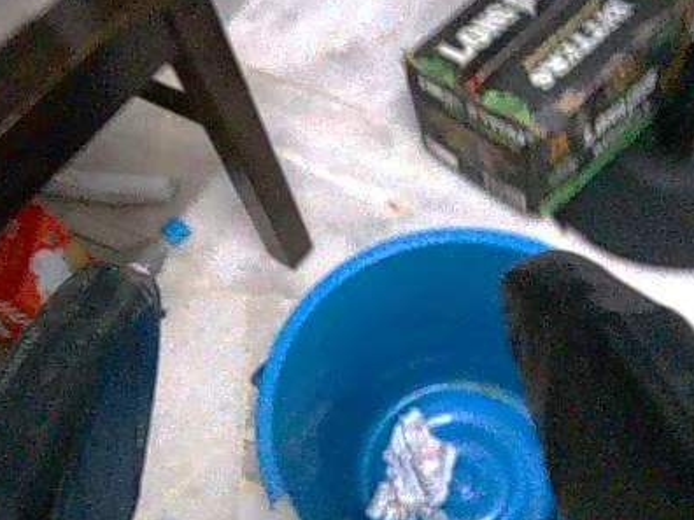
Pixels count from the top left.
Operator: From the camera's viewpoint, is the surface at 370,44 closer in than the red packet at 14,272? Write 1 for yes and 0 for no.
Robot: 0
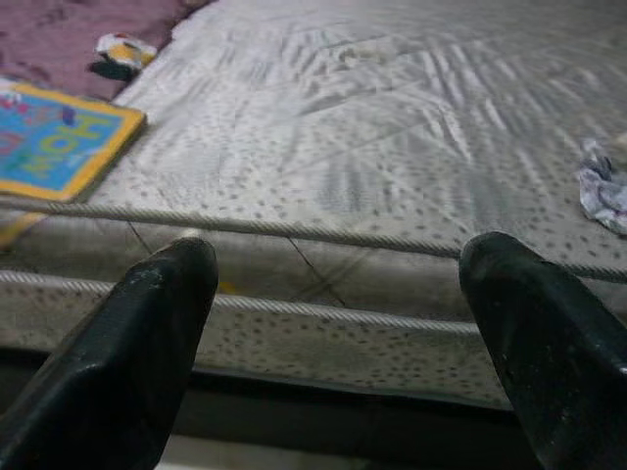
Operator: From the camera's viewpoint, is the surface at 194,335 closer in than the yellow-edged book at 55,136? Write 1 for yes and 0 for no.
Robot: 1
